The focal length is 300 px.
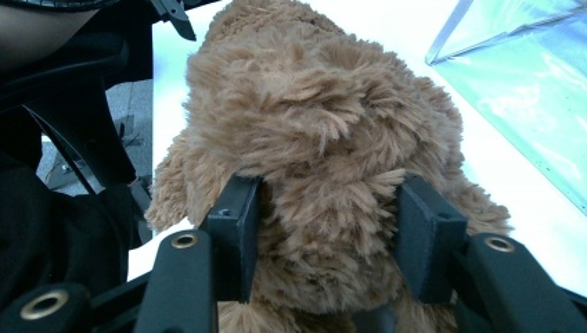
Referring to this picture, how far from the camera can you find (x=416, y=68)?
0.32 metres

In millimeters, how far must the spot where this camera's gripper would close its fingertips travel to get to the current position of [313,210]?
25

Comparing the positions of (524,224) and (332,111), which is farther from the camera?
(524,224)

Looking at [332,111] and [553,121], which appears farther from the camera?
[553,121]

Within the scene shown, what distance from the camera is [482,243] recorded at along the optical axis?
67 mm

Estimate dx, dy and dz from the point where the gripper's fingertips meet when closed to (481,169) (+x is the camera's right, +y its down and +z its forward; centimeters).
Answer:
(13.8, -0.4, 12.1)

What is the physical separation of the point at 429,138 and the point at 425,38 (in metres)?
0.30

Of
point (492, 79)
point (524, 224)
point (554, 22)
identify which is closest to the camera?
point (524, 224)

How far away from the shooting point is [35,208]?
0.29m

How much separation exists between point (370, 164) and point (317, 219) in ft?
0.08

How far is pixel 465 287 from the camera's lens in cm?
6.9

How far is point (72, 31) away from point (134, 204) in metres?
0.24

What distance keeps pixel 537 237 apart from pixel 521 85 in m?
0.16

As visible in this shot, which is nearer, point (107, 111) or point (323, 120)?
point (323, 120)

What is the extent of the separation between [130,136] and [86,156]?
977 millimetres

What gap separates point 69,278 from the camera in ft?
0.88

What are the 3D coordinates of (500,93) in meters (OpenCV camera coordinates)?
(0.192, -0.068, 0.278)

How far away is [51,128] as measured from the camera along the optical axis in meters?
0.43

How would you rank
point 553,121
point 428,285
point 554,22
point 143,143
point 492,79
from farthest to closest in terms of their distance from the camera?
1. point 143,143
2. point 554,22
3. point 492,79
4. point 553,121
5. point 428,285

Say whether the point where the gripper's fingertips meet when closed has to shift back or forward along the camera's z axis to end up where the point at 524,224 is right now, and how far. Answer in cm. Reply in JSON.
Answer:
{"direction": "forward", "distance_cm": 9.0}

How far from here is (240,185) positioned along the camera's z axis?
0.09 metres

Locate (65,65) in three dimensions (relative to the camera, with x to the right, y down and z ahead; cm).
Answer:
(-28.0, -12.3, 36.7)

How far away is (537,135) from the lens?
244 millimetres

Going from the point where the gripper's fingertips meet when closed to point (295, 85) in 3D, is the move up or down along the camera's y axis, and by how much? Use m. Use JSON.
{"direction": "up", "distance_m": 0.031}

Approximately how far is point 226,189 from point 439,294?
0.06m

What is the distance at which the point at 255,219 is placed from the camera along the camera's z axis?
0.285ft

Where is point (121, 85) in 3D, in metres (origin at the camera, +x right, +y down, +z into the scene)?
(-0.949, -0.447, 1.648)
